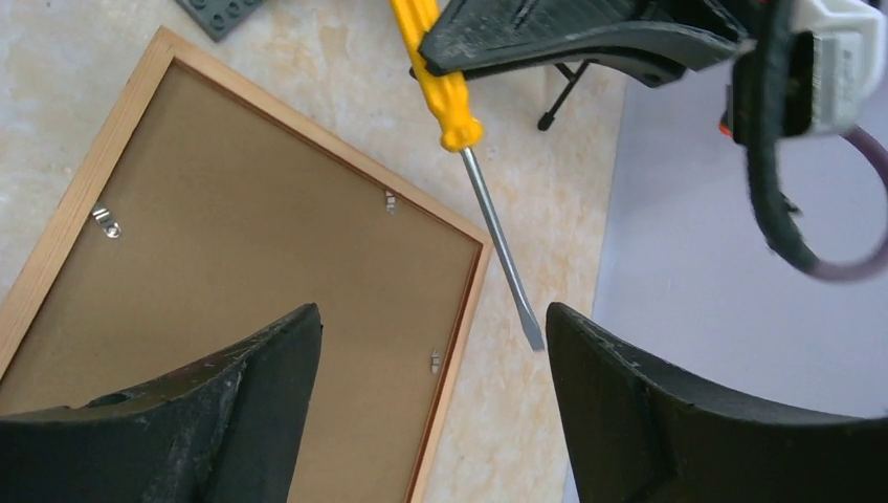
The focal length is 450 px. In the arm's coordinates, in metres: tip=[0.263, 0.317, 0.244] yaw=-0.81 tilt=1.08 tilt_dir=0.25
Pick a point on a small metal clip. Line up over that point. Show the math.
Small metal clip: pixel (103, 215)
Where the gripper would land: (213, 284)
Offset right in the image ~ -0.063 m
Offset up in the image ~ 0.043 m
Image right, in the arm's axes = (cos(yaw), sin(yaw)) = (cos(-0.81), sin(-0.81)) = (0.689, -0.724)
Image up, in the arm's axes = (-sin(yaw), cos(yaw)) = (0.724, 0.689)
Move = offset right * image right + offset up * image up = -0.063 * (0.689, -0.724) + 0.043 * (0.724, 0.689) = (-0.012, 0.075) m
Goal = tip + move = (0.263, 0.317) + (-0.012, 0.075) = (0.251, 0.392) m
Distance to move = sqrt((-0.012)**2 + 0.075**2) = 0.076 m
Lined up before the move (within 0.02 m)? 0.076 >= 0.02, so no
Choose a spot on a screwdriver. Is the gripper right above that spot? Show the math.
Screwdriver: pixel (445, 89)
Where the gripper would land: (213, 284)
Offset right in the image ~ 0.018 m
Offset up in the image ~ 0.082 m
Image right, in the arm's axes = (cos(yaw), sin(yaw)) = (cos(-0.81), sin(-0.81)) = (0.689, -0.724)
Image up, in the arm's axes = (-sin(yaw), cos(yaw)) = (0.724, 0.689)
Move = offset right * image right + offset up * image up = 0.018 * (0.689, -0.724) + 0.082 * (0.724, 0.689) = (0.072, 0.043) m
Goal = tip + move = (0.263, 0.317) + (0.072, 0.043) = (0.335, 0.360) m
Distance to move = sqrt(0.072**2 + 0.043**2) = 0.084 m
Lined up (within 0.02 m)? 0.084 >= 0.02, so no
